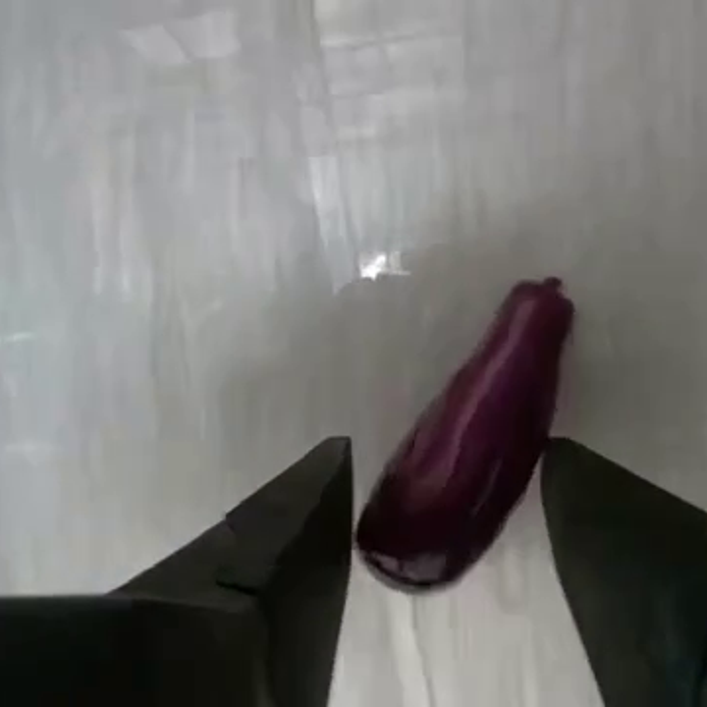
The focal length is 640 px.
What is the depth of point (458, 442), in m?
0.10
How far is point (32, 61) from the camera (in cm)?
12.6
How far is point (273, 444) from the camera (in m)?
0.13
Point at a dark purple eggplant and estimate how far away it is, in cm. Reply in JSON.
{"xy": [472, 442], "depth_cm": 9.8}
